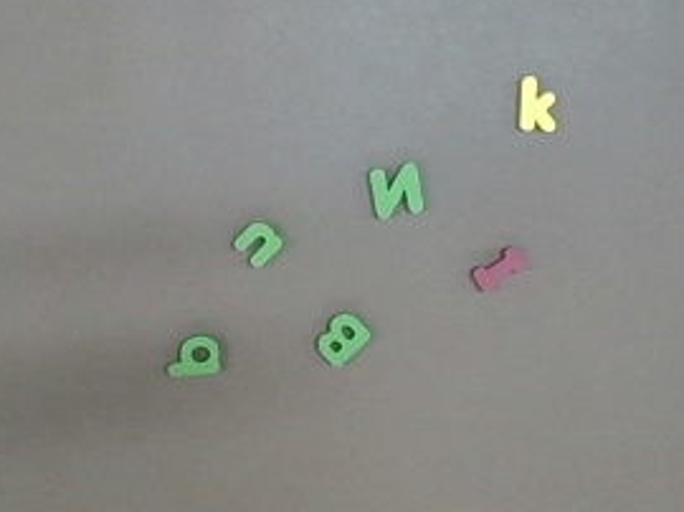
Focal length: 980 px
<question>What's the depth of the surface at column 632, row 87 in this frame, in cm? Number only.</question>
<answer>61.5</answer>
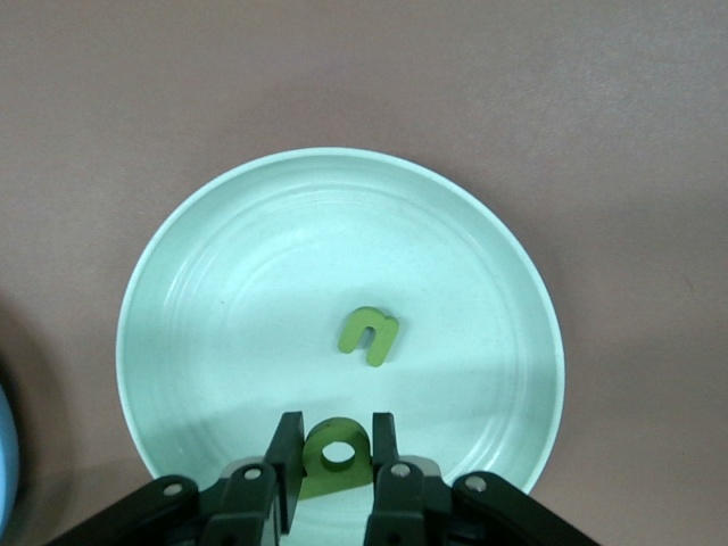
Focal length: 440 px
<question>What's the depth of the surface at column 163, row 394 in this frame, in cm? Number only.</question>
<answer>21.0</answer>
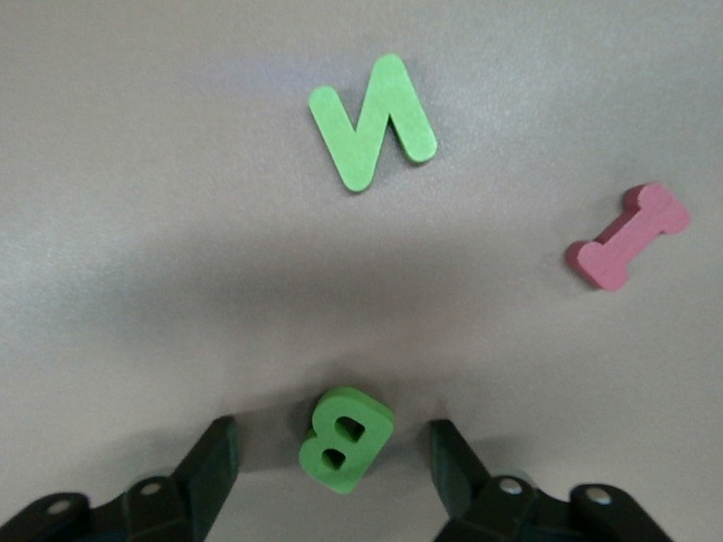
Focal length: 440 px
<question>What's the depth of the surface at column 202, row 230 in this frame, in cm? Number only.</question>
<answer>13.8</answer>
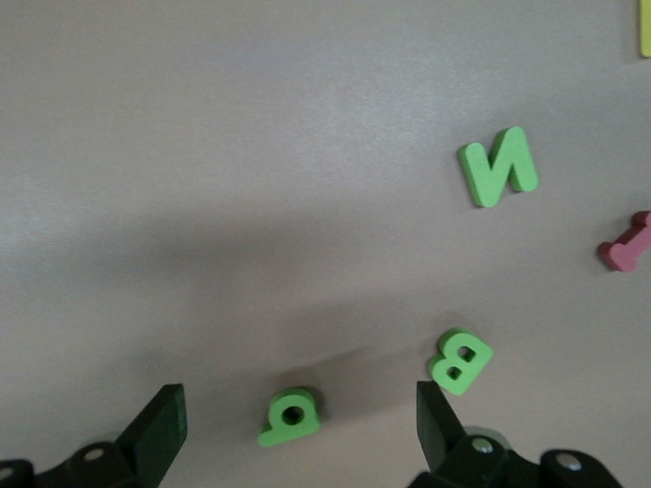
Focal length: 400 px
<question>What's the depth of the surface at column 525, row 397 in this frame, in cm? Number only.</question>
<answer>21.3</answer>
